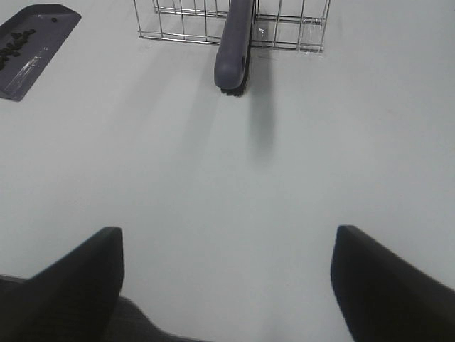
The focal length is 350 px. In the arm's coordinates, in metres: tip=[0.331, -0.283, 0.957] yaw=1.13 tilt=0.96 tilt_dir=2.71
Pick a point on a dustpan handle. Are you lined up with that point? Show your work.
Dustpan handle: at (231, 56)
Going straight down, the gripper lands: below the picture
Offset right in the picture: about 0.006 m
Offset up in the picture: about 0.234 m
Picture right, in the arm's axes = (cos(yaw), sin(yaw)) = (cos(1.13), sin(1.13)) = (0.427, 0.904)
Picture up, in the arm's axes = (-sin(yaw), cos(yaw)) = (-0.904, 0.427)
Move = offset right * picture right + offset up * picture up = 0.006 * (0.427, 0.904) + 0.234 * (-0.904, 0.427) = (-0.209, 0.105) m
New position = tip + move = (0.331, -0.283) + (-0.209, 0.105) = (0.122, -0.178) m
Length of the move = sqrt((-0.209)^2 + 0.105^2) = 0.234 m
Lined up (within 0.02 m)? 0.234 >= 0.02, so no
